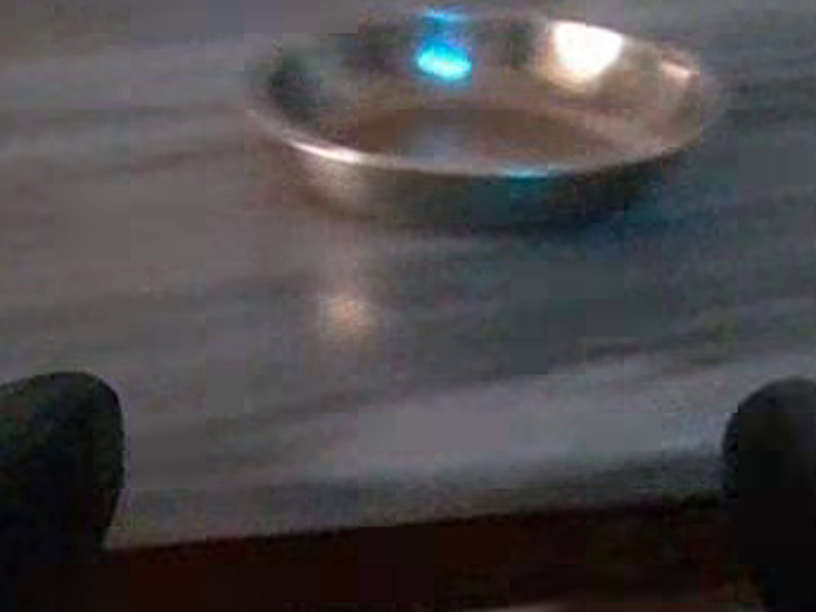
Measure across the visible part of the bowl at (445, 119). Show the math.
Actual size ~ 12.8 cm
Endpoints: (259, 119), (710, 119)
Apparent size = 710 - 259 = 451 px
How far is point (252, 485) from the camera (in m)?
0.189
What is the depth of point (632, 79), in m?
0.304
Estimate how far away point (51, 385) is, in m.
0.094
